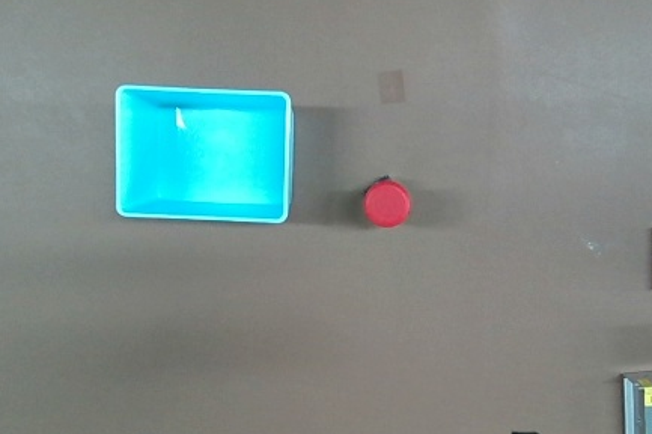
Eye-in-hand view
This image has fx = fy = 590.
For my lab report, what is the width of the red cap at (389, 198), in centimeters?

~3.7 centimeters.

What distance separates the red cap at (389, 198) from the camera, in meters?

~0.480 meters.

